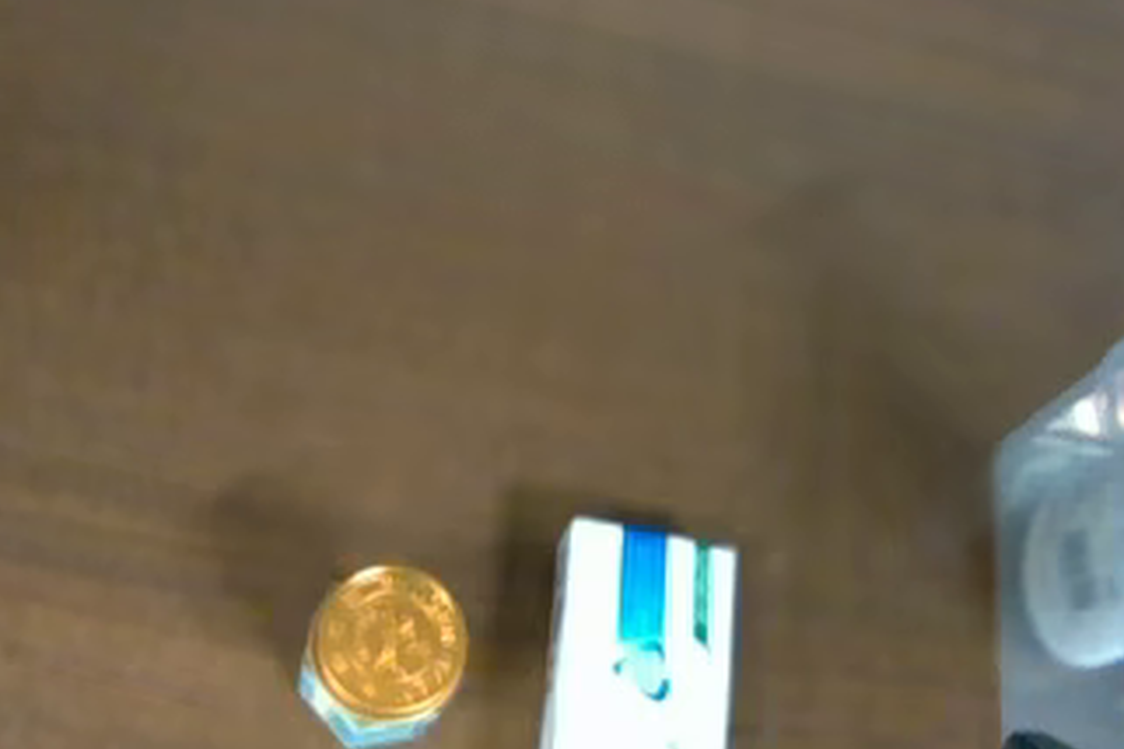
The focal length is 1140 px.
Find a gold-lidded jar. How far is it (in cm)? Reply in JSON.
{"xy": [383, 663], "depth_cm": 28.6}
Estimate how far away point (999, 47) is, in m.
0.49
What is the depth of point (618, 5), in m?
0.47
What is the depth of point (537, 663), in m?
0.34
